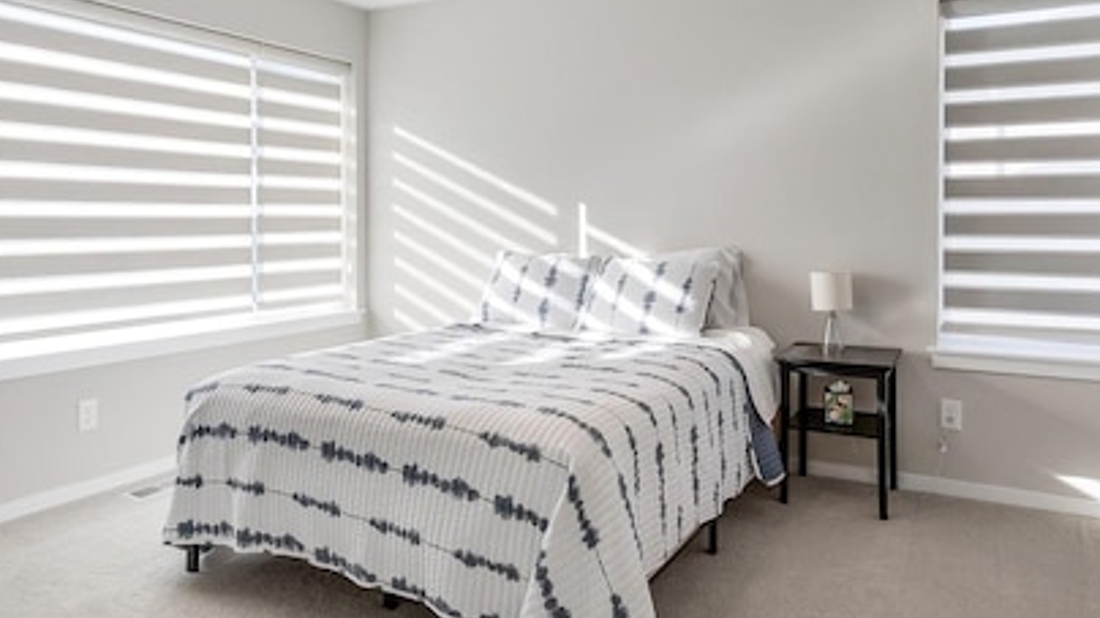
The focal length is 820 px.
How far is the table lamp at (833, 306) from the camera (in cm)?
345.3
